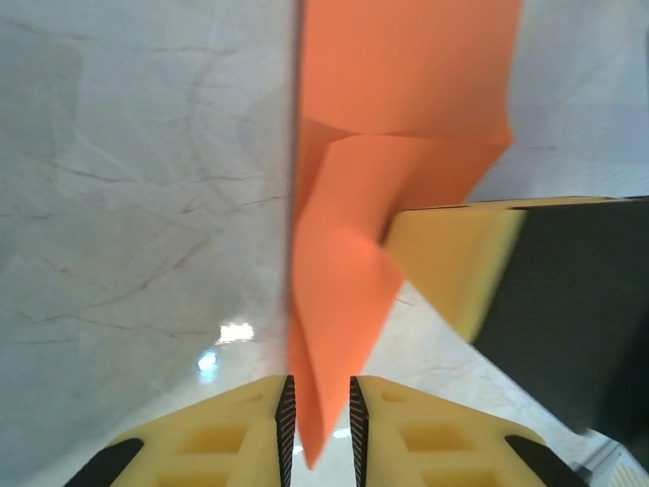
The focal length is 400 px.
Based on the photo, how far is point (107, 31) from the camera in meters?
0.07

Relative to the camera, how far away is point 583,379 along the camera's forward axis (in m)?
0.09

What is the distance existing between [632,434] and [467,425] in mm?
61

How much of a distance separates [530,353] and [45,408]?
0.351 ft

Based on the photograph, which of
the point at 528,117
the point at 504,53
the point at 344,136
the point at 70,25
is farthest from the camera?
the point at 528,117

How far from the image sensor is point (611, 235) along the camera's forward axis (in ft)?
0.29

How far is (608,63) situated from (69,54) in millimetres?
237

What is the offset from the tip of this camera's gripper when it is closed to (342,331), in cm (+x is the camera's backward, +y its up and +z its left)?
(-3.3, 0.8, -0.7)

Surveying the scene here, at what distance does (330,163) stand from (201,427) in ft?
0.23

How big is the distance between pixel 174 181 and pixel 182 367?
4.5 cm

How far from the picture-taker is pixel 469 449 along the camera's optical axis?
0.201ft

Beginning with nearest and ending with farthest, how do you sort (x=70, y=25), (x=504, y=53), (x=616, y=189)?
(x=70, y=25)
(x=504, y=53)
(x=616, y=189)

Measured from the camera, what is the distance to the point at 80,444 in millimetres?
85

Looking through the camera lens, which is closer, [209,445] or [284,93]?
[209,445]

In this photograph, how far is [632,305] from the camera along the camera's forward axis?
88mm

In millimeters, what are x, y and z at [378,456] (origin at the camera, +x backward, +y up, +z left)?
(-63, -34, -10)

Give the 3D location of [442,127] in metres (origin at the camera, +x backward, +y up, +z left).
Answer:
(-0.132, 0.039, -0.041)

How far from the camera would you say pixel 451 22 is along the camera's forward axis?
0.398ft

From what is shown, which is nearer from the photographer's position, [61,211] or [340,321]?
[61,211]

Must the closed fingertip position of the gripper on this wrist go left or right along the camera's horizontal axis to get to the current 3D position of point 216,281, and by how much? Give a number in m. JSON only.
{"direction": "left", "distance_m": 0.025}

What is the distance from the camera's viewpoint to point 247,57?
0.09 m

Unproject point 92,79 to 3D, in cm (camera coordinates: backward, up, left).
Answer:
(-6.9, 2.9, 4.0)

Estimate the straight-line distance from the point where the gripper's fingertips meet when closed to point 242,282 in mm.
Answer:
33

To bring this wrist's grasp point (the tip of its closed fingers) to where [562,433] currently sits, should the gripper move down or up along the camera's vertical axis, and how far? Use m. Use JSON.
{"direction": "down", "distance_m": 0.131}

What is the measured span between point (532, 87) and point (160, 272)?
158 millimetres

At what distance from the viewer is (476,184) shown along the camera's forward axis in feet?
0.49

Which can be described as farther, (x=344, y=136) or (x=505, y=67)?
(x=505, y=67)
